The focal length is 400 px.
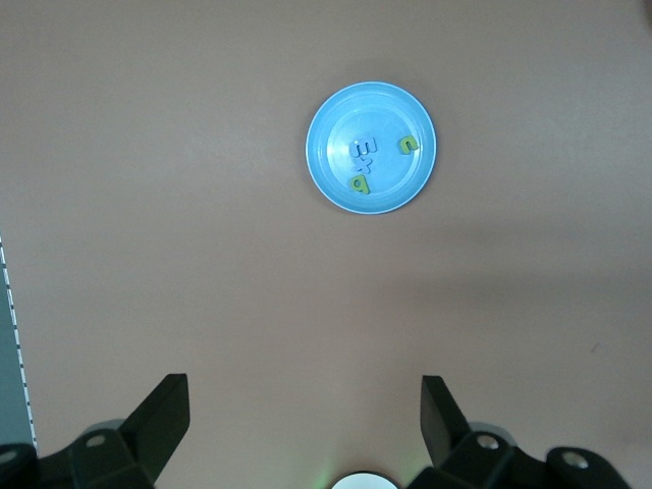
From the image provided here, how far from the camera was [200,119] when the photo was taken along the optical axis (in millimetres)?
648

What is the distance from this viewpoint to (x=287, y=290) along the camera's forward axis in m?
0.683

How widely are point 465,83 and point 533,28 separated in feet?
0.401

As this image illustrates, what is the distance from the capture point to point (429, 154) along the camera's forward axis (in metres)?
0.609

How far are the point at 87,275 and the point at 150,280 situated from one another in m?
0.121

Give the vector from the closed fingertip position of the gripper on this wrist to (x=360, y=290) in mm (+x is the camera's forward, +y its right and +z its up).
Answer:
(508, 63, -9)

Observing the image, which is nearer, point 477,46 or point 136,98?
point 477,46

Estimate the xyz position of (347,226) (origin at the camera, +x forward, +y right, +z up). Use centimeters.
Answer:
(65.6, 3.1, 3.7)

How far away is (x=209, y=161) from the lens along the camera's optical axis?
65.8 cm

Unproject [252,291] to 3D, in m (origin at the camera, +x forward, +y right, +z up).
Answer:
(0.689, -0.134, -0.075)

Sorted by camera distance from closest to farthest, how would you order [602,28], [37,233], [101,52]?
[602,28]
[101,52]
[37,233]

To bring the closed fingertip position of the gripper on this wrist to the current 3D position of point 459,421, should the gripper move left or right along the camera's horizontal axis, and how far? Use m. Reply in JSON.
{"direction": "right", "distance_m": 0.049}

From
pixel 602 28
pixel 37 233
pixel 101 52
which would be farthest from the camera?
pixel 37 233

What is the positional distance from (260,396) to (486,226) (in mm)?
496

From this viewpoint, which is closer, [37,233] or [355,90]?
[355,90]

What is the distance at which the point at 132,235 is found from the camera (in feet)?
2.268

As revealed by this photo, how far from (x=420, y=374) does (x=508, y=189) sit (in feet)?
1.125

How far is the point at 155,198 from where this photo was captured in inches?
26.64

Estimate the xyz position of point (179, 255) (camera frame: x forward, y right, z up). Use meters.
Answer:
(0.690, -0.262, -0.011)

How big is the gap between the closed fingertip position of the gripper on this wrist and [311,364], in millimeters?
557

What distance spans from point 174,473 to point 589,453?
85.7 centimetres

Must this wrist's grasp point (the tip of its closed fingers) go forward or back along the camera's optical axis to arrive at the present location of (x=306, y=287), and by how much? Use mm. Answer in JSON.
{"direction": "forward", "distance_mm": 515}

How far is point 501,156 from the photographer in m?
0.616

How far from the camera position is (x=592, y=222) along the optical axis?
0.621 metres

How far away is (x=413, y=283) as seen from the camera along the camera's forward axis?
662 millimetres

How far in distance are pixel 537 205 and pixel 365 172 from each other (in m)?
0.278
